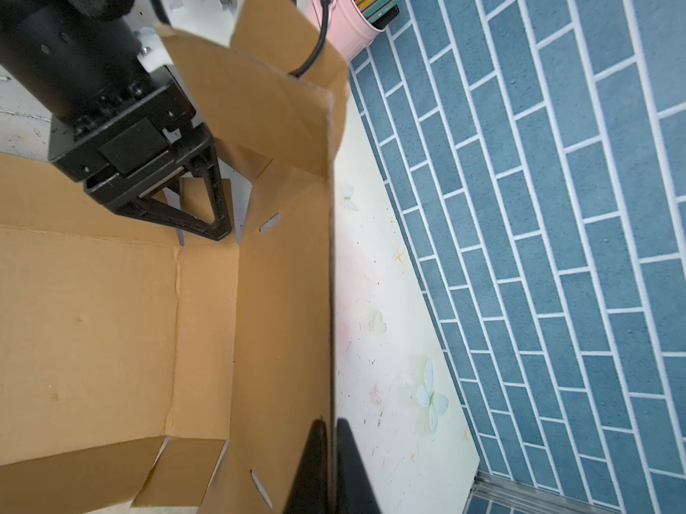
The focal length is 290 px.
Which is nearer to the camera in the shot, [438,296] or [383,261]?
[383,261]

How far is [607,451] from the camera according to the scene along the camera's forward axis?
0.485 m

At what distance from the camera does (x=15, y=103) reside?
210mm

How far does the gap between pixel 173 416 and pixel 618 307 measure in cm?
54.9

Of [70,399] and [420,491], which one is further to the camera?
[420,491]

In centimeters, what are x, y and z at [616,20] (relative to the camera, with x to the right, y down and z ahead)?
(29.6, -24.2, 34.7)

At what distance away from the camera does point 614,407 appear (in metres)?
0.459

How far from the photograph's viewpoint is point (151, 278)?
0.701 ft

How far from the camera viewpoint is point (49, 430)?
162mm

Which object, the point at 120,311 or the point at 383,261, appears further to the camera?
the point at 383,261

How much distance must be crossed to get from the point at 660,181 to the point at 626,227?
0.181 feet

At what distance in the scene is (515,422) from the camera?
0.567m

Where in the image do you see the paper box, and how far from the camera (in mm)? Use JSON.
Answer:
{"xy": [41, 320], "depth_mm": 169}

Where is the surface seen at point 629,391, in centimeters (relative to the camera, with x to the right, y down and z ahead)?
(41.7, 18.4, 44.2)

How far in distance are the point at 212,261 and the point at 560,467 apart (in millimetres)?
689

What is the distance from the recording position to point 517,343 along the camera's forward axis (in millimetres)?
517

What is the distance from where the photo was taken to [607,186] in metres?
0.390

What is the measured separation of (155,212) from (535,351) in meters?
0.576
